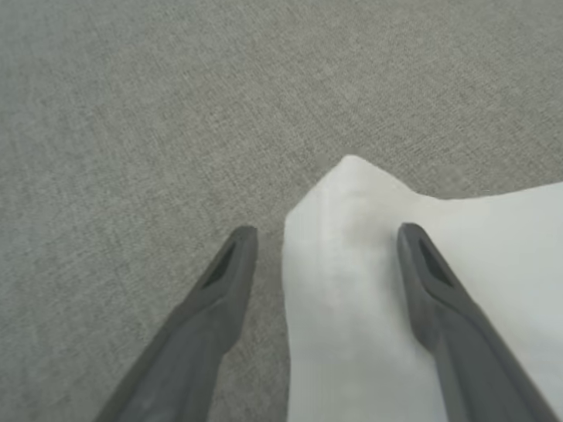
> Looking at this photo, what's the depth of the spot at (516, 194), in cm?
around 10.9 cm
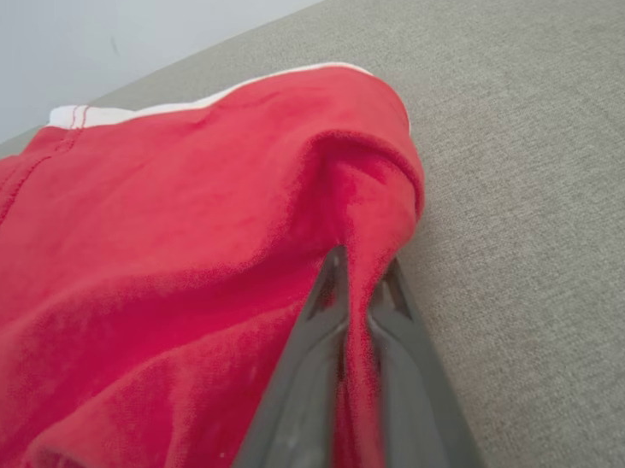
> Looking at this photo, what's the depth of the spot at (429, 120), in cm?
around 19.2 cm
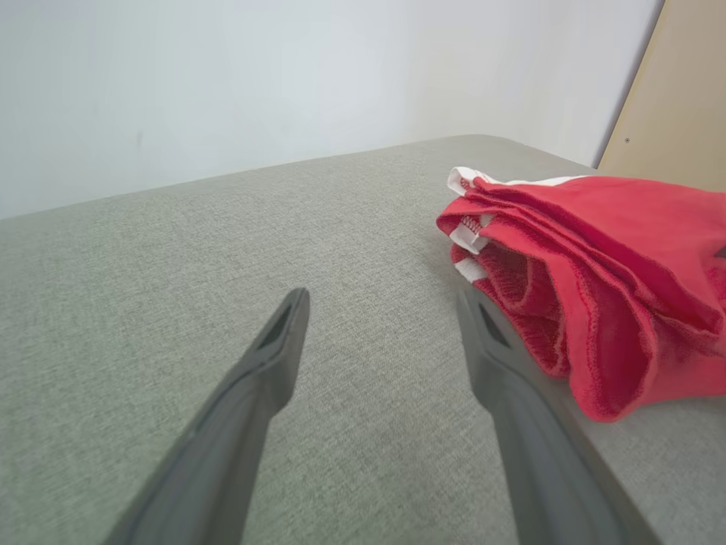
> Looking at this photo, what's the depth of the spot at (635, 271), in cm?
around 14.2 cm
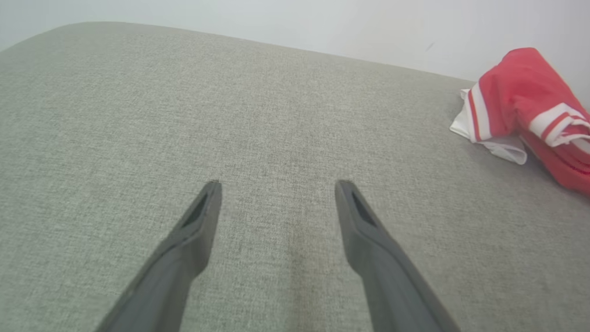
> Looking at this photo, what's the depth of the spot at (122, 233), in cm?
around 14.2 cm
